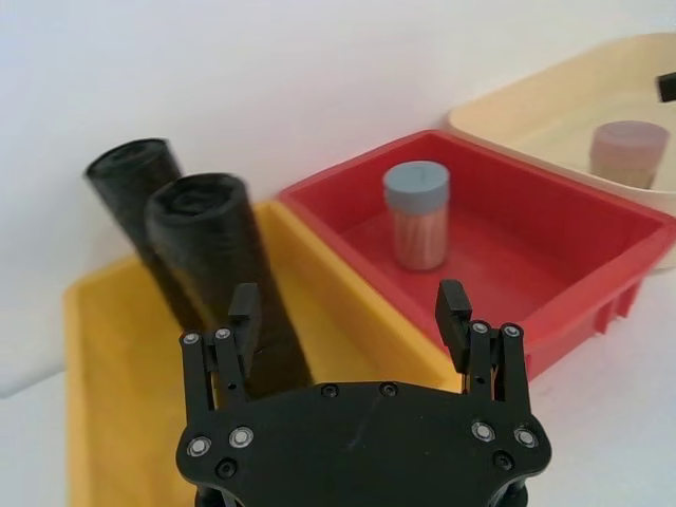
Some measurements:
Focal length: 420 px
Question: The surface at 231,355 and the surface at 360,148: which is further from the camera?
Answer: the surface at 360,148

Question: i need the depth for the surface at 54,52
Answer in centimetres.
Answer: 25.3 cm

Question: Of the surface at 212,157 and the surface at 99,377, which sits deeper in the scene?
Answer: the surface at 212,157

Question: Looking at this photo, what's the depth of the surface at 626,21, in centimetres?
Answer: 55.7 cm

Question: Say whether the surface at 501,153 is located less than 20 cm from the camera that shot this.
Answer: no

